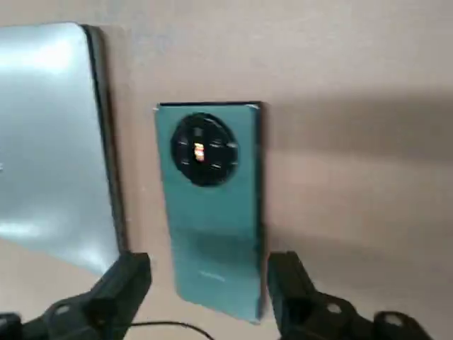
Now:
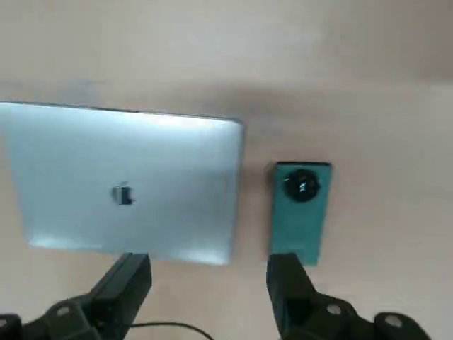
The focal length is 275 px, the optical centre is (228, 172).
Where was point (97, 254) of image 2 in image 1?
out of view
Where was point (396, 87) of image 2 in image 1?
out of view
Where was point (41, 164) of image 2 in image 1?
out of view
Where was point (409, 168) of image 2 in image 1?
out of view
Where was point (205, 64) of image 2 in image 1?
out of view
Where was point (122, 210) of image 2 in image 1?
out of view
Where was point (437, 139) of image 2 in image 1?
out of view
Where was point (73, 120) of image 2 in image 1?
out of view
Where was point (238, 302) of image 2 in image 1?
out of view
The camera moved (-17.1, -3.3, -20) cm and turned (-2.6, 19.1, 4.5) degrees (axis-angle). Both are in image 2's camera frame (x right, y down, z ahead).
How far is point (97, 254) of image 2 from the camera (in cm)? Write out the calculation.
In image 1: out of view, so can't triangulate
Depth by eye ≈ 42.0 cm
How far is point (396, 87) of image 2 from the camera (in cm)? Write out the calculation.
In image 1: out of view, so can't triangulate
Depth by eye ≈ 31.4 cm
